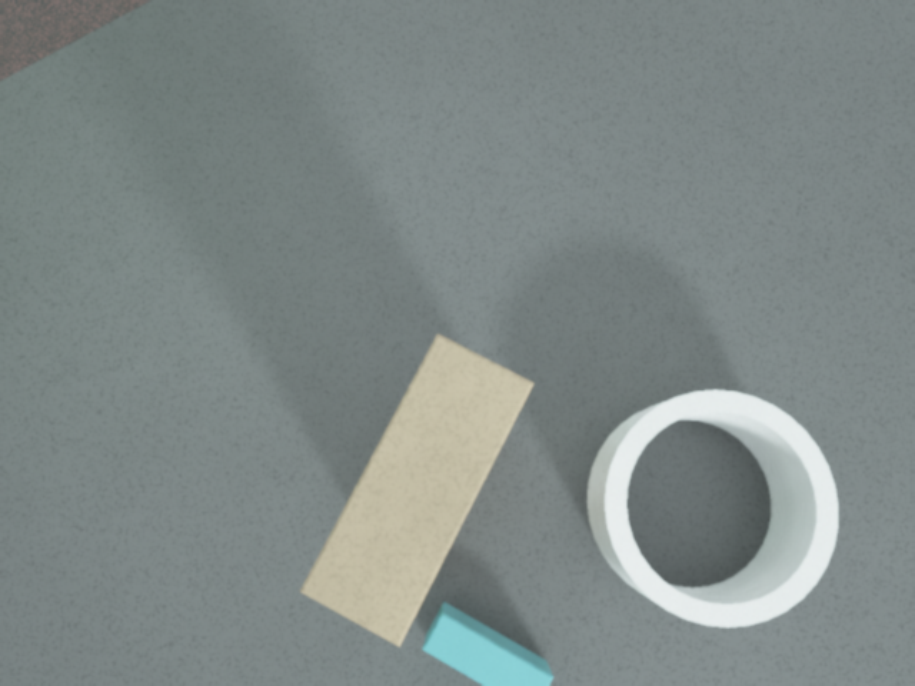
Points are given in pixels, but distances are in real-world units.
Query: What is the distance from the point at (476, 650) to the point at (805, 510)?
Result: 0.147 meters
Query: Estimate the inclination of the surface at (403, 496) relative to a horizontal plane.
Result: 0 deg
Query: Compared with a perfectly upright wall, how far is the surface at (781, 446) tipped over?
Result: 1 deg
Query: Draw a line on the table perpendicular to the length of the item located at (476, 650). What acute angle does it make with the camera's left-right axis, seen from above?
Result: 58 deg
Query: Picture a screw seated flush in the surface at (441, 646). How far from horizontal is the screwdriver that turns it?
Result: 89 deg
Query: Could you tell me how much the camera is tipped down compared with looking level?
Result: 80 deg
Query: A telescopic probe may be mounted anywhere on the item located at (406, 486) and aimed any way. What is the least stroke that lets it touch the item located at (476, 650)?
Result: 0.014 meters
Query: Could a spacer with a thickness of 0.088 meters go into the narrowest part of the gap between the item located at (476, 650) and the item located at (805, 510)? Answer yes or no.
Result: no
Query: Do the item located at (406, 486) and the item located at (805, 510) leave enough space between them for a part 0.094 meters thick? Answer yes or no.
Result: no
